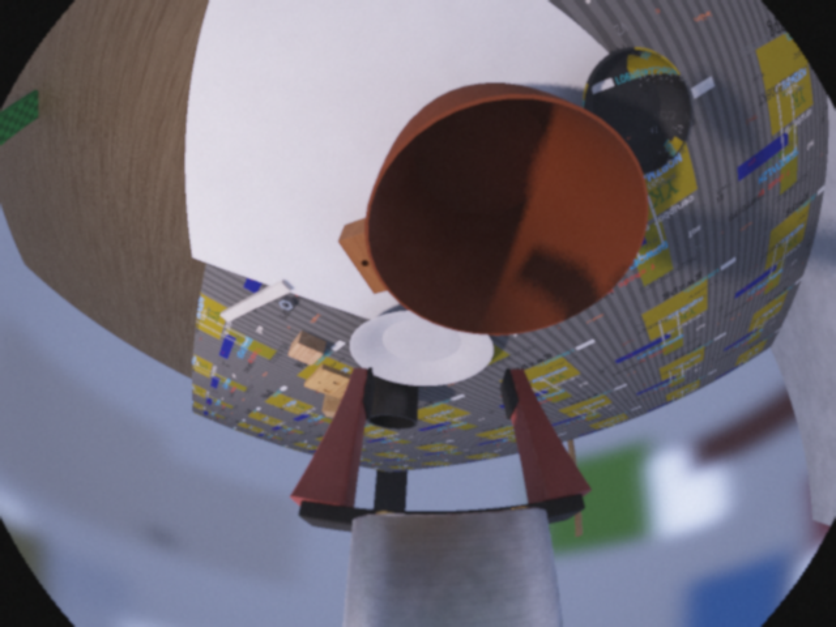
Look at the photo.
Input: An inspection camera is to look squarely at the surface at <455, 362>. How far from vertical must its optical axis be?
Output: About 26°
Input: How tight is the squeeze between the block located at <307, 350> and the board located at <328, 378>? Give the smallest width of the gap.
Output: About 33 mm
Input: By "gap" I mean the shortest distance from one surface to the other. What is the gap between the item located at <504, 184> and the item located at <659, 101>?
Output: About 16 mm
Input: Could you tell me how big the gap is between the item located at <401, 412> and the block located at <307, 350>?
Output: About 107 mm
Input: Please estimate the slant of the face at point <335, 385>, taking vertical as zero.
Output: About 89°
